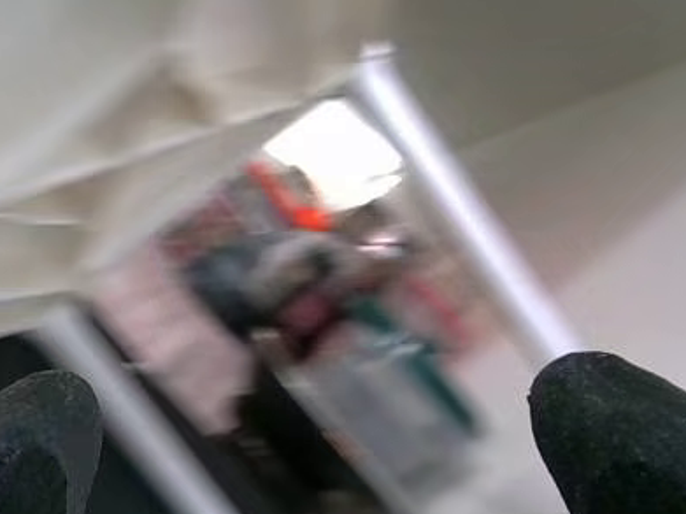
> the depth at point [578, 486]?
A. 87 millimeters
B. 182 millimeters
A
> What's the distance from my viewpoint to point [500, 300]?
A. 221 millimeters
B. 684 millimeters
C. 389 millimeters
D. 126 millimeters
B
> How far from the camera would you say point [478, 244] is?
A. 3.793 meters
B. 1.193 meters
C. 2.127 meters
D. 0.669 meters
D
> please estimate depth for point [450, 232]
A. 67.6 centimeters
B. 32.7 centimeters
A
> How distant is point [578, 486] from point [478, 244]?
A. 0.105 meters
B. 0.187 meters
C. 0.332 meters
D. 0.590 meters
D
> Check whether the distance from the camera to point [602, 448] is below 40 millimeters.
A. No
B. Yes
A
